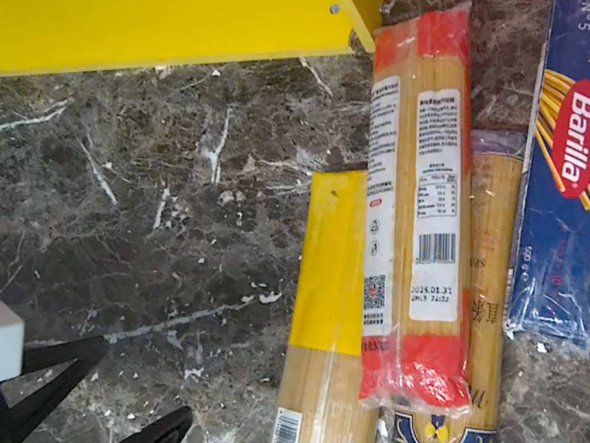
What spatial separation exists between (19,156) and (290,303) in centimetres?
36.6

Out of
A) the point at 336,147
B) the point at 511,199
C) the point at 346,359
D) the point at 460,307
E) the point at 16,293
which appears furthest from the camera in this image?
the point at 16,293

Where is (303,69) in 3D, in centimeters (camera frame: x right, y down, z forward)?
(1.4, -13.2, 51.5)

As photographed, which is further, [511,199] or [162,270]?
[162,270]

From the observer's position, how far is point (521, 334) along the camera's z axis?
14.69 inches

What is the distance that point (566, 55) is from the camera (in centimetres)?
36.4

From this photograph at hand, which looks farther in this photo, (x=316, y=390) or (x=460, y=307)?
(x=316, y=390)

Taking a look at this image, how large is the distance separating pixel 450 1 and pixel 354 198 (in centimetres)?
19.0

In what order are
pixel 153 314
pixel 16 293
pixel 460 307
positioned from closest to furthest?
pixel 460 307
pixel 153 314
pixel 16 293

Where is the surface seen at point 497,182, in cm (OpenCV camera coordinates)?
(15.5, -2.7, 38.2)

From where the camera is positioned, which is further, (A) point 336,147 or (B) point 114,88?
(B) point 114,88

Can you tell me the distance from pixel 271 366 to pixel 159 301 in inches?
5.12

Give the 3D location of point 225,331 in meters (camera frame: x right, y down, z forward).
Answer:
(-0.056, 0.093, 0.488)

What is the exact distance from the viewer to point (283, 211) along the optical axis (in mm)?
489

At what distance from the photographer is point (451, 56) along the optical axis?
39.5 centimetres

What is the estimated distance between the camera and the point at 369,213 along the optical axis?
0.406 m

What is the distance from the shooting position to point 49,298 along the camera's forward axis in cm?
58.6

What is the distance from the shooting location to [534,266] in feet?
1.114

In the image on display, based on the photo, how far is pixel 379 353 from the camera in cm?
37.1

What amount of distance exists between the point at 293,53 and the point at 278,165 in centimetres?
10.0

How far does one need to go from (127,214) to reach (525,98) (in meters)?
0.391

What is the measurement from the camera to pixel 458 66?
0.392 m

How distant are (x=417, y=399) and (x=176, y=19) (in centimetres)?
43.2
